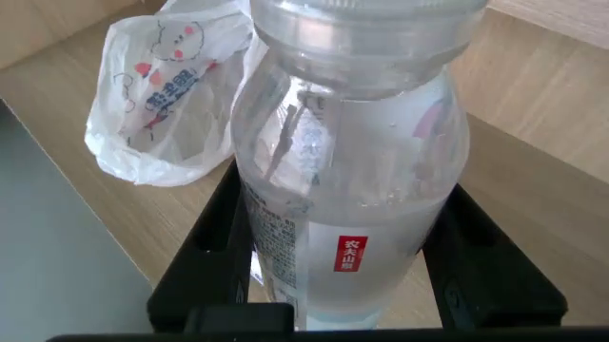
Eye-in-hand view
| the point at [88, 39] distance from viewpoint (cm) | 61.8 |
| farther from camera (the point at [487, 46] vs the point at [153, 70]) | point at [153, 70] |
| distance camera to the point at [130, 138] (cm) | 46.6 |
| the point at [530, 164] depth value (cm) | 45.4 |
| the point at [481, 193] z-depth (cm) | 43.3 |
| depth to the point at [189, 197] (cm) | 42.6 |
